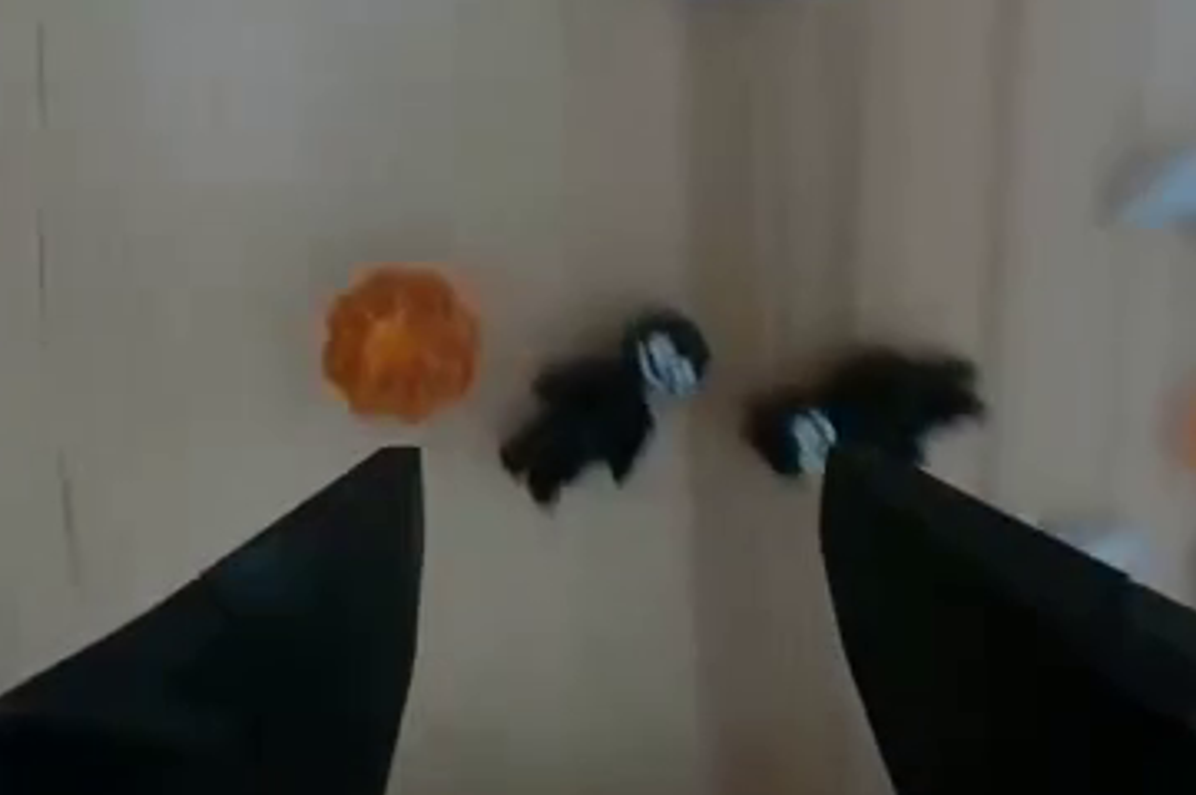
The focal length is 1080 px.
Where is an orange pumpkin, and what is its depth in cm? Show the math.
Location: (402, 342)
Opposite edges: (402, 266), (402, 419)
Span in the image = 419 - 266 = 153 px
Physical span ≈ 2.2 cm
Depth = focal length · physical span / span in the image = 1080 · 2.2 / 153 = 15.5 cm
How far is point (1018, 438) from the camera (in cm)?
17.3
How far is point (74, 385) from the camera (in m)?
0.158
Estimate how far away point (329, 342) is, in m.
0.158
